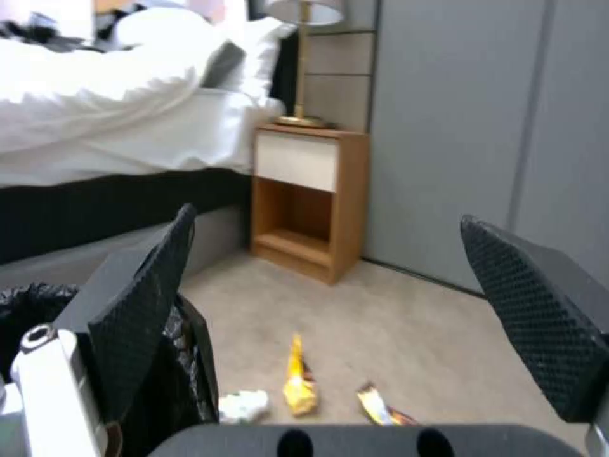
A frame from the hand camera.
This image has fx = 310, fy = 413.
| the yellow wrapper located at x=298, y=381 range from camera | 69.7 cm |
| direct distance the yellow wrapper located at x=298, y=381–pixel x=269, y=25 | 112.3 cm |
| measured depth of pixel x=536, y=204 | 106.0 cm |
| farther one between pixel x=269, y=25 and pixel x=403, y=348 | pixel x=269, y=25 |
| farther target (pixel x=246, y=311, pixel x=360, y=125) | pixel x=360, y=125 |
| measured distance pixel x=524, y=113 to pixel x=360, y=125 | 58.1 cm |
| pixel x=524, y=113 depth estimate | 104.4 cm |
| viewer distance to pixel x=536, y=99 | 102.1 cm |
